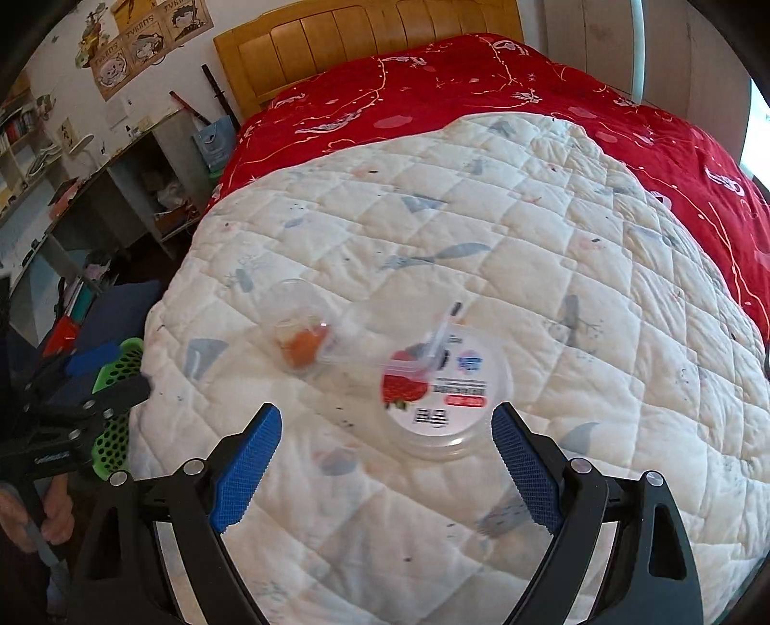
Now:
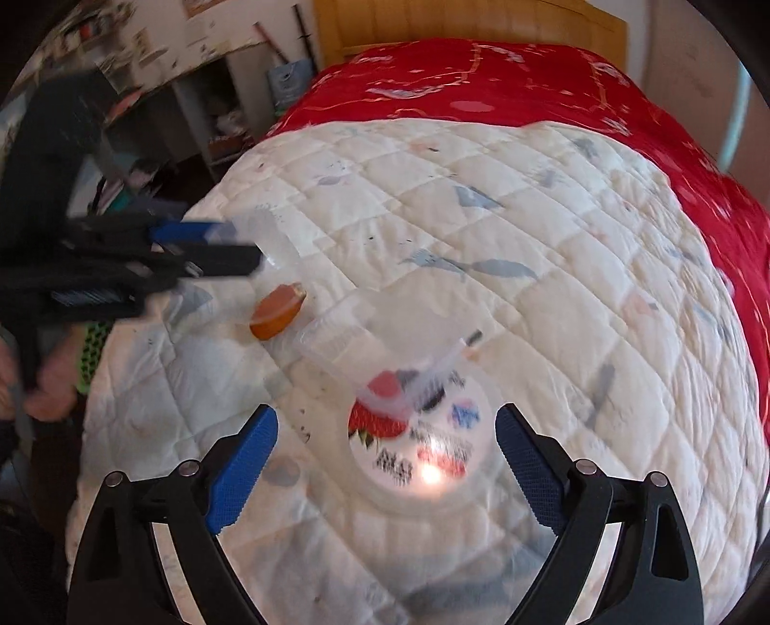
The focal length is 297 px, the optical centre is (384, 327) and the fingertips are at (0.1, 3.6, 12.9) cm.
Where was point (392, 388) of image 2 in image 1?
[407, 361]
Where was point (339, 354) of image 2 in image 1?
[354, 355]
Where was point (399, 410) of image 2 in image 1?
[419, 375]
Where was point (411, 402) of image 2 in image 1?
[426, 366]
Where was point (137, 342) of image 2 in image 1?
[166, 402]
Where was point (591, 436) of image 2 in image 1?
[576, 351]
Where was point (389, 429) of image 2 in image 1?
[416, 391]
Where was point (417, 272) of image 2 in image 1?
[394, 274]
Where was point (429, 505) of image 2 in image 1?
[469, 437]
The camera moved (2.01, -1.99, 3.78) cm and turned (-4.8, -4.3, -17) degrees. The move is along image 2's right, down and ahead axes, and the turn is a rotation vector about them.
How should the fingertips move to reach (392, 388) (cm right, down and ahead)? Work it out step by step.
Same point in image 1: (407, 361)
Lens distortion: small
Corrected for the turn = (407, 361) rotated by (4.8, 4.3, 17) degrees = (422, 345)
Parallax in y = 345 - 388 = -43 px
Pixels from centre = 345 - 327 = 18 px
Depth = (focal length * move down - pixels from centre * move ahead) / parallax = (297 * (-1.99) - 18 * 3.78) / (-43) = (-591.03 - 68.04) / (-43) = -659.07 / (-43) = 15.3 cm
Right of the camera = (x - centre x) * depth / focal length = (392 - 384) * 15.3 / 297 = 0.4 cm
Down from the camera = (y - centre y) * depth / focal length = (388 - 327) * 15.3 / 297 = 3.1 cm
Offset = (right, down, depth) - fingertips = (0.4, 3.1, 15.3) - (0.1, 3.6, 12.9) = (0.3, -0.5, 2.4) cm
Would closing now pinch that exact spot? no
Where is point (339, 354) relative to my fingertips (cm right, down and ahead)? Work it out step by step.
Same point in image 1: (354, 355)
Lens distortion: small
Corrected for the turn = (354, 355) rotated by (4.8, 4.3, 17) degrees = (373, 324)
Parallax in x = 373 - 339 = 34 px
Pixels from centre = 373 - 384 = -11 px
Depth = (focal length * move right - pixels from centre * move ahead) / parallax = (297 * 2.01 - (-11) * 3.78) / 34 = (596.97 - (-41.58)) / 34 = 638.55 / 34 = 18.8 cm
Right of the camera = (x - centre x) * depth / focal length = (339 - 384) * 18.8 / 297 = -2.8 cm
Down from the camera = (y - centre y) * depth / focal length = (354 - 327) * 18.8 / 297 = 1.7 cm
Offset = (right, down, depth) - fingertips = (-2.8, 1.7, 18.8) - (0.1, 3.6, 12.9) = (-2.9, -1.9, 5.9) cm
Would closing now pinch that exact spot? no
